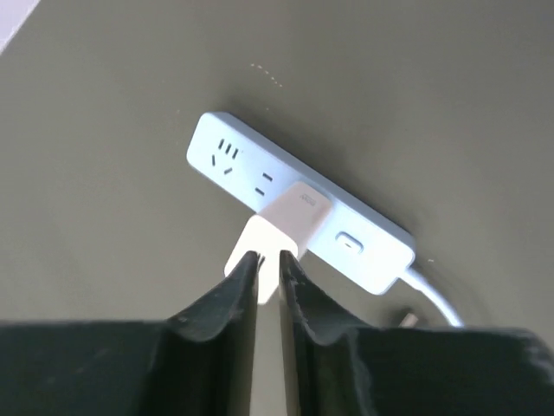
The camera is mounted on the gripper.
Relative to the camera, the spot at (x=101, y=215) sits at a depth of fourteen inches.
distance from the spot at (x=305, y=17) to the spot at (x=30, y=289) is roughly nineteen inches
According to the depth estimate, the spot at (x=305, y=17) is nine inches from the camera.
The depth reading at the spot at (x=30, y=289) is eighteen inches.
